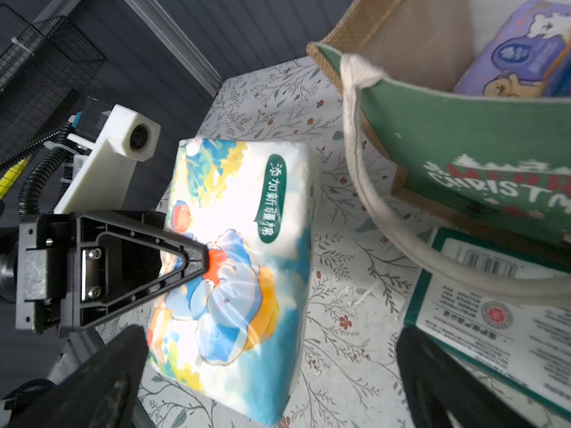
[request] If the white cartoon tissue pack located at (225, 335) slid steadily leftward across the picture while the purple pack located at (520, 66) stayed put, would their side-to-side gap shrink at first?
[reply] no
[request] If the white cartoon tissue pack located at (225, 335) were shoved straight away from the purple pack located at (520, 66), which way would it slide in the camera's view, left or right?
[reply] left
